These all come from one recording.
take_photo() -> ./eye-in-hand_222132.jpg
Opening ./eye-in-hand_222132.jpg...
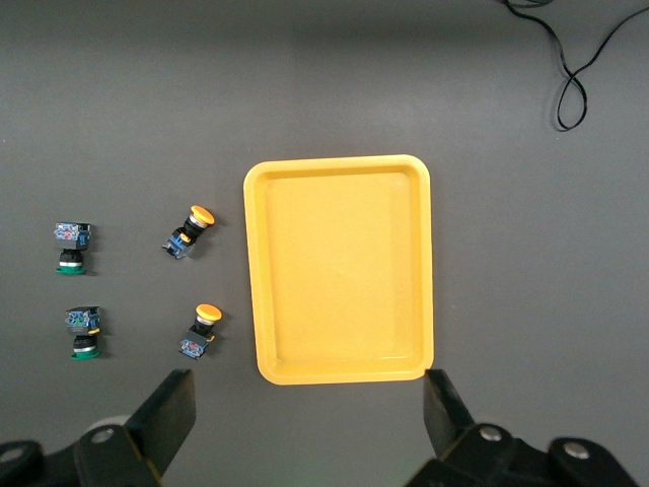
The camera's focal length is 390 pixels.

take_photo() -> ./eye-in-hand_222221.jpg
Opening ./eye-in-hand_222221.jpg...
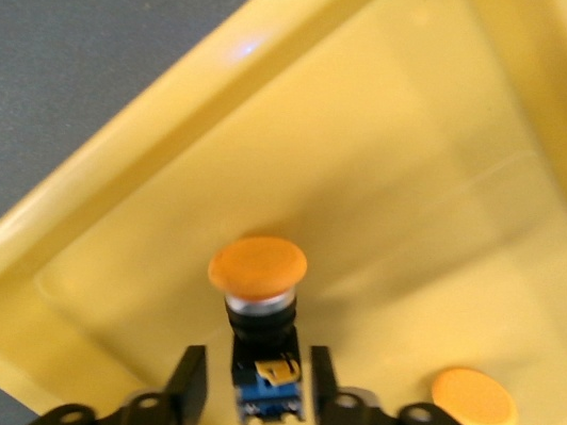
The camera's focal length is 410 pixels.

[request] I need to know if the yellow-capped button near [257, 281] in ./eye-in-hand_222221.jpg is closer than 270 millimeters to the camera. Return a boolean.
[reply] true
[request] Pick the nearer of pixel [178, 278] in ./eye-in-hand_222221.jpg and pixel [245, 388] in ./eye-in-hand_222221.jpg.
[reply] The closer one is pixel [245, 388] in ./eye-in-hand_222221.jpg.
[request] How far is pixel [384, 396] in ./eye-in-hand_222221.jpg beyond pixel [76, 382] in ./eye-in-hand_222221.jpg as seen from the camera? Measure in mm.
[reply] Pixel [384, 396] in ./eye-in-hand_222221.jpg is 39 millimeters farther back.
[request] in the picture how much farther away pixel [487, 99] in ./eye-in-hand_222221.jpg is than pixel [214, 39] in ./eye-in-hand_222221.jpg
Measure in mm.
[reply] Estimated 31 millimeters.
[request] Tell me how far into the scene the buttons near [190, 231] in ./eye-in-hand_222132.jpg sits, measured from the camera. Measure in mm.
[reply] Its depth is about 572 millimeters.
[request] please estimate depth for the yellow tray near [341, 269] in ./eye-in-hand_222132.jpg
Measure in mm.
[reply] 600 millimeters, roughly.
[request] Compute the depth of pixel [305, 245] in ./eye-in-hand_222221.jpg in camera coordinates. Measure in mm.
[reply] Roughly 183 millimeters from the viewpoint.
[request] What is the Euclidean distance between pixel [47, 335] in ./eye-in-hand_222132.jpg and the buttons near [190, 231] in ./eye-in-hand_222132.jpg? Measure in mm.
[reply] Looks like 307 millimeters.
